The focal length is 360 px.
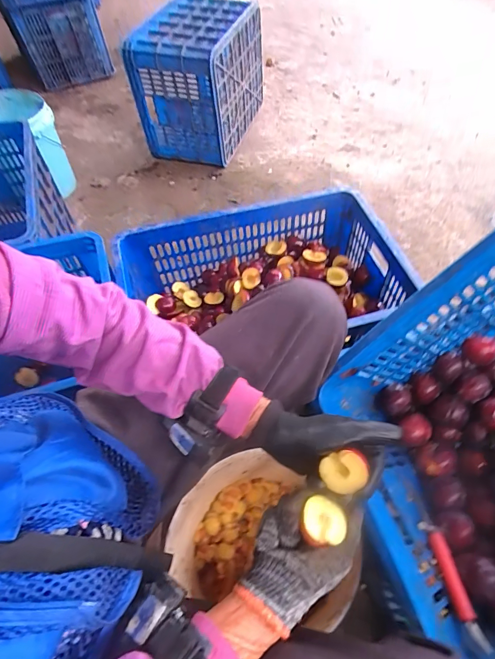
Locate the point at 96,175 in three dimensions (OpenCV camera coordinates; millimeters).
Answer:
(-558, -568, 1482)

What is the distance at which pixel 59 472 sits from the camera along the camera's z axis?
334mm

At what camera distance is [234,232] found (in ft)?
2.79

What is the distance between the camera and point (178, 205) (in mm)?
1398

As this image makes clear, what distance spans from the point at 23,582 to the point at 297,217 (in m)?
0.79

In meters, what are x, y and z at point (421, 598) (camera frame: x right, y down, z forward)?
(0.189, 0.291, 0.351)

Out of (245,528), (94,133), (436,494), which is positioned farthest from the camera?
(94,133)

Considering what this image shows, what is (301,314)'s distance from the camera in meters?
0.41

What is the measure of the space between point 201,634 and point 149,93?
1.52m

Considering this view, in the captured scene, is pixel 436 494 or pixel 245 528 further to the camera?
pixel 245 528

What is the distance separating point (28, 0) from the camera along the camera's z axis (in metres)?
1.72

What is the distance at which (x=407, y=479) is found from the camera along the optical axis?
1.625 feet

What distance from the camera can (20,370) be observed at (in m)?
0.90

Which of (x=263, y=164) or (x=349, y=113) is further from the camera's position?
(x=349, y=113)

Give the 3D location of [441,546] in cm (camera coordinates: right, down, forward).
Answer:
(24.2, 27.2, 40.8)

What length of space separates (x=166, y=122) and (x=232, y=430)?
1.34 m

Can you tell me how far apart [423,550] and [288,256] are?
2.084 ft

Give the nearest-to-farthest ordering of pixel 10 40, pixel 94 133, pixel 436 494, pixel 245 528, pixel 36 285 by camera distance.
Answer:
pixel 36 285, pixel 436 494, pixel 245 528, pixel 94 133, pixel 10 40

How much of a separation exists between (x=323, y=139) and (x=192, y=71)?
2.010ft

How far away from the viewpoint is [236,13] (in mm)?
1388

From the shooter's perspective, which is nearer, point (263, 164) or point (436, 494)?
point (436, 494)

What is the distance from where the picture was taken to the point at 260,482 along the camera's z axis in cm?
61.5

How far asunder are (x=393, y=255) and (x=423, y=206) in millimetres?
694
